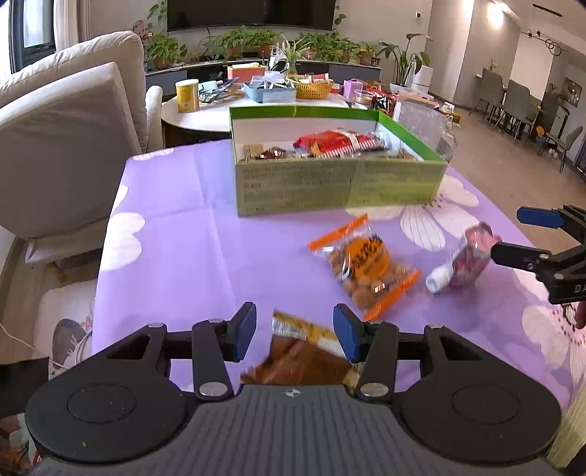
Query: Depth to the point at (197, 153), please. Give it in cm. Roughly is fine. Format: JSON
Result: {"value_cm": 42}
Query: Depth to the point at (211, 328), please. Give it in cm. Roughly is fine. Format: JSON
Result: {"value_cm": 9}
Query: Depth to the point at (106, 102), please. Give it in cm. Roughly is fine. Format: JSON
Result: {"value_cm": 38}
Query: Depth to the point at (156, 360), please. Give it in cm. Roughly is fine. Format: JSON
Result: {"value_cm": 7}
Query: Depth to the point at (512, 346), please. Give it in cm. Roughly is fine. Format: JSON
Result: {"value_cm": 20}
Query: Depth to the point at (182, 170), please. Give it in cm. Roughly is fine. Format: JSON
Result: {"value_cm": 38}
